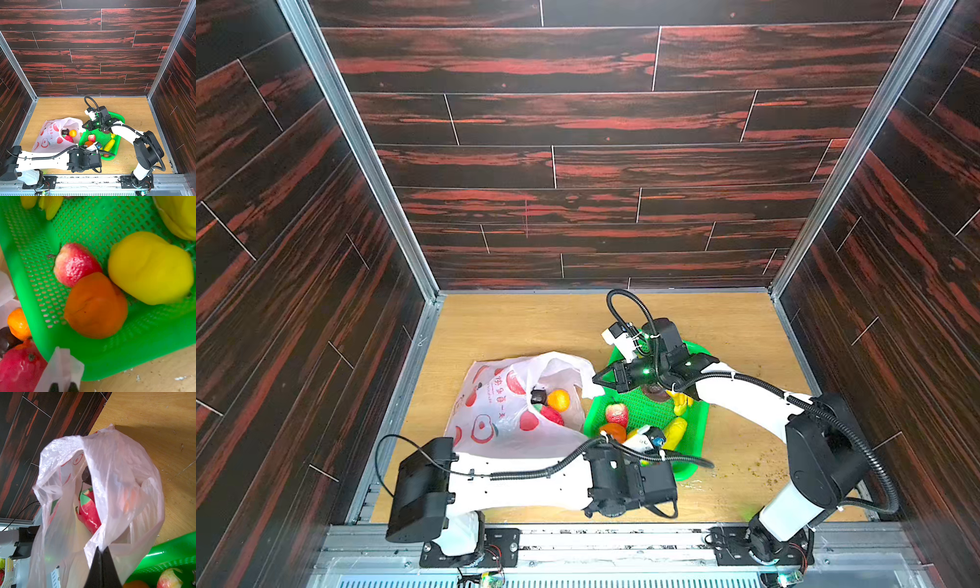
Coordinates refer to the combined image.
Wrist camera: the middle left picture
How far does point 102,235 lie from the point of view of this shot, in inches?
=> roughly 9.4 in
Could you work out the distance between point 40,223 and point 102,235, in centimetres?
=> roughly 12.6 cm
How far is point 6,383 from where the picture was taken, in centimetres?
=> roughly 19.4 cm
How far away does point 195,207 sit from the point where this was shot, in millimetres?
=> roughly 157 mm
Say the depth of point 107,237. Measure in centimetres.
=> roughly 23.7 cm
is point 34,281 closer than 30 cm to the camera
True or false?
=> true
